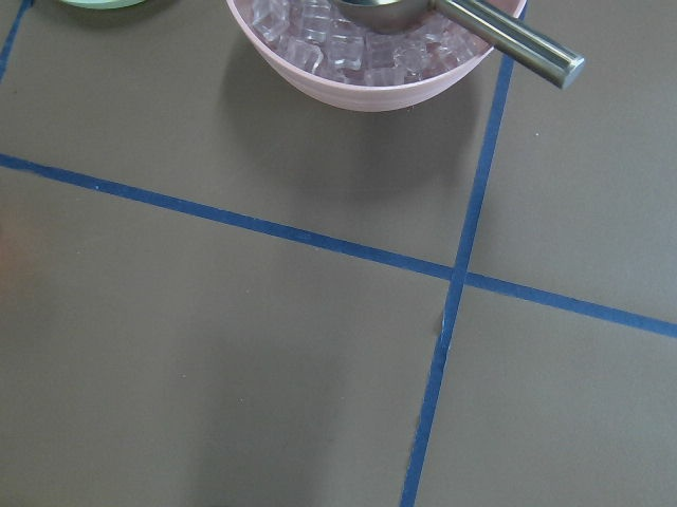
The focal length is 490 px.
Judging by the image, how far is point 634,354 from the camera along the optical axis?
358 mm

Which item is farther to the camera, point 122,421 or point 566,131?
point 566,131

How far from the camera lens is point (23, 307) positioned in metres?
0.369

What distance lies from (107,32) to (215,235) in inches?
7.77

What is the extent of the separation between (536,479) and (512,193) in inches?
8.21

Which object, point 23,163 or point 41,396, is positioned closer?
point 41,396

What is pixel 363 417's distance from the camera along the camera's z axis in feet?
1.158

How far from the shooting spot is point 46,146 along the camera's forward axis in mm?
389

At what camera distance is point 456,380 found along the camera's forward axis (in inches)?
14.01

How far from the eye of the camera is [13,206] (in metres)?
0.382

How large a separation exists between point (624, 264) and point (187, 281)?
1.083ft

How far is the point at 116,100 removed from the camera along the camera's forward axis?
1.295ft

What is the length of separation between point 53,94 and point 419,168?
302 millimetres

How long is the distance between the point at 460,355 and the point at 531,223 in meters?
0.115

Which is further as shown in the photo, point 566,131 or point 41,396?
point 566,131

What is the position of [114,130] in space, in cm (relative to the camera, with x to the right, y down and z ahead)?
(-18.0, -9.7, 39.1)

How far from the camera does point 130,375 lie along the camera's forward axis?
1.181ft

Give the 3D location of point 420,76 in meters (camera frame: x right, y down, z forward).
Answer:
(0.055, -0.121, 0.336)

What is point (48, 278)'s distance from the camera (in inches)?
14.65

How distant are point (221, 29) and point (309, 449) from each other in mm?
339

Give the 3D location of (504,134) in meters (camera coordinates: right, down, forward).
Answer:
(0.129, -0.093, 0.386)
